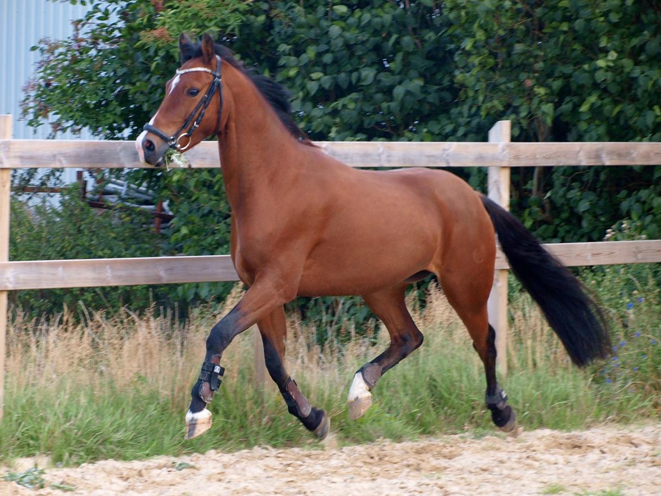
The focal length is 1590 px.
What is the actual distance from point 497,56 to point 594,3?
7.77ft

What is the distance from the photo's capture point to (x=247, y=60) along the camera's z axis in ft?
54.8

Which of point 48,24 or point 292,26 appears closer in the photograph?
point 292,26

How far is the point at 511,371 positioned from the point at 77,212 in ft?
24.3

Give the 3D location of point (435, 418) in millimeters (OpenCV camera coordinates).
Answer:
(681, 1108, 10328)

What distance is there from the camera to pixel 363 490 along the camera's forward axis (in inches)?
311

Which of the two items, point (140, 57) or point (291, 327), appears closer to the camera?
point (291, 327)

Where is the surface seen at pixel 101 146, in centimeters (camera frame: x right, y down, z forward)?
(-131, -58, 909)

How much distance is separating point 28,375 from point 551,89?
715 centimetres

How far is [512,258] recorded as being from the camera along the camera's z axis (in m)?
10.6

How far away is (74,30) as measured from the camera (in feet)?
56.6

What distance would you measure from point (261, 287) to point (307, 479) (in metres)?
1.02

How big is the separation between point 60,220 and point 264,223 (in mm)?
9629

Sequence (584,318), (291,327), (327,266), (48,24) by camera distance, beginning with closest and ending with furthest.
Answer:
(327,266) → (584,318) → (291,327) → (48,24)

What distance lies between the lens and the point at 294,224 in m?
8.51

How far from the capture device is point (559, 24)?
1449 centimetres

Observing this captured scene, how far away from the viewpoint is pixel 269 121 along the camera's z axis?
8.73 metres

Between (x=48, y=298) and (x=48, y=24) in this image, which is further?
(x=48, y=24)

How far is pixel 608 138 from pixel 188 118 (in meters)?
7.41

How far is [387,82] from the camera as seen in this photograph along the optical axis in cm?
1551

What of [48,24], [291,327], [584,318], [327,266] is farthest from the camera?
[48,24]

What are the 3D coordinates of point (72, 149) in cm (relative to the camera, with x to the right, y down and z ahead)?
(-145, -55, 893)

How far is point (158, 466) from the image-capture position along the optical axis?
8.34 meters
